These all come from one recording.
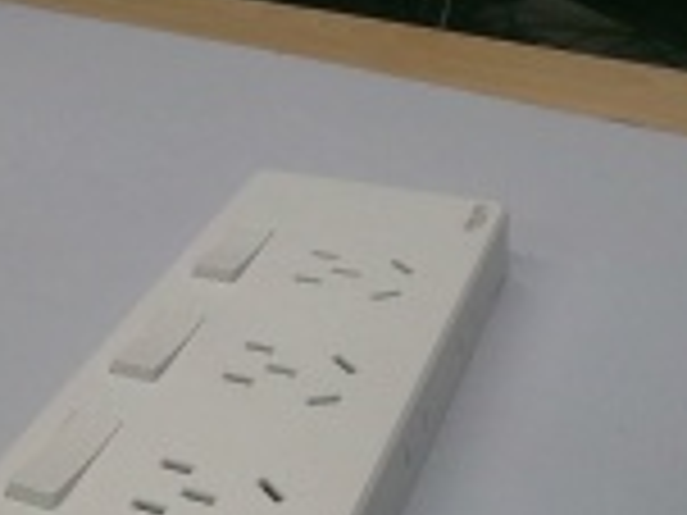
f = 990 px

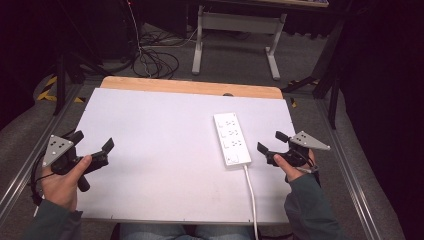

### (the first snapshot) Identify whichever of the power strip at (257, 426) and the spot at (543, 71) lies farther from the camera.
the spot at (543, 71)

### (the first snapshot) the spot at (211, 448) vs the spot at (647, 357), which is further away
the spot at (647, 357)

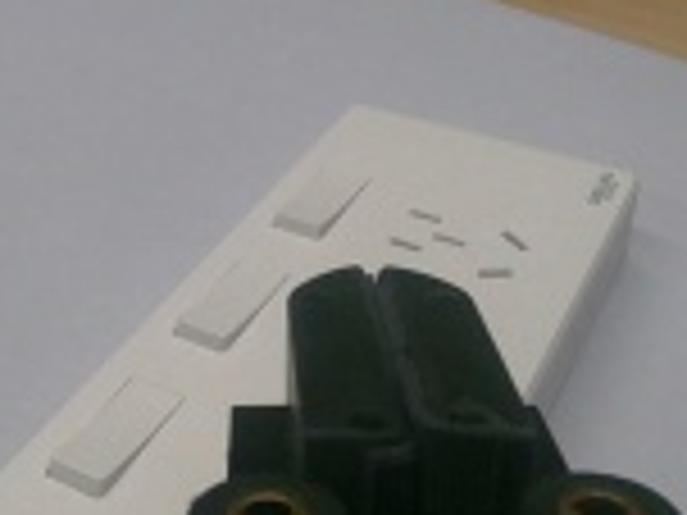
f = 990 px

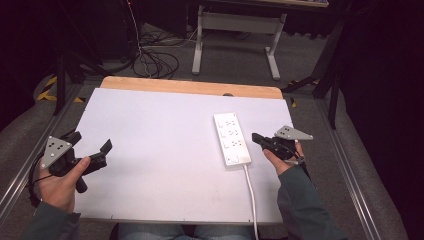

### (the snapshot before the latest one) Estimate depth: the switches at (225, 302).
22.6 centimetres

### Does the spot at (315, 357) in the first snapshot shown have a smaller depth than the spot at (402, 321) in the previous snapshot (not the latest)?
no

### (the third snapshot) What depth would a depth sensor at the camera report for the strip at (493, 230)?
25.1 centimetres

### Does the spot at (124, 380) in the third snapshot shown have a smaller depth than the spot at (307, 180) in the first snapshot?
yes

